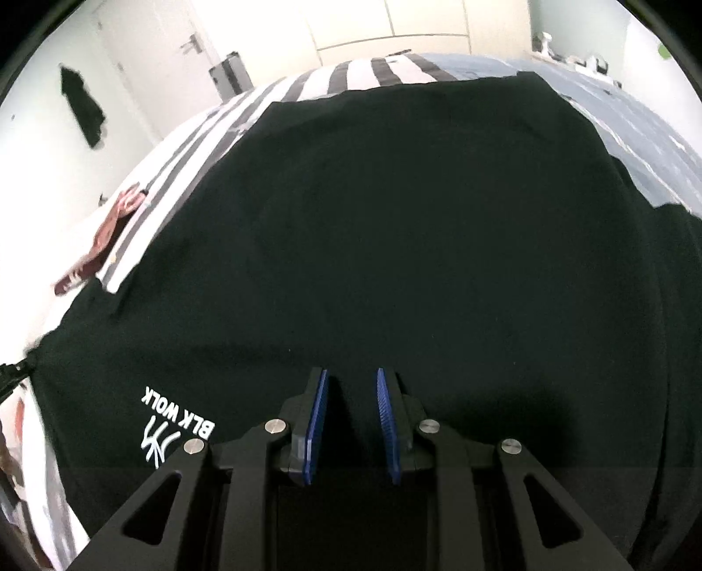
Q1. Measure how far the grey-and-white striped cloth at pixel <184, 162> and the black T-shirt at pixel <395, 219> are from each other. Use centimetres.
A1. It's about 42.6 cm.

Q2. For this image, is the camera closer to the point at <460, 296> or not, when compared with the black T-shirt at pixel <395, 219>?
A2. Yes

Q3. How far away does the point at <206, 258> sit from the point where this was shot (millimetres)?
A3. Around 168 mm.

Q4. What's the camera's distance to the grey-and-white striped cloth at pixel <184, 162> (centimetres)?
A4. The camera is 35.7 cm from the grey-and-white striped cloth at pixel <184, 162>.

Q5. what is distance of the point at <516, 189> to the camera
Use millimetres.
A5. Somewhere near 144 mm.

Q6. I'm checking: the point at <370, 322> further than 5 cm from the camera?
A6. Yes

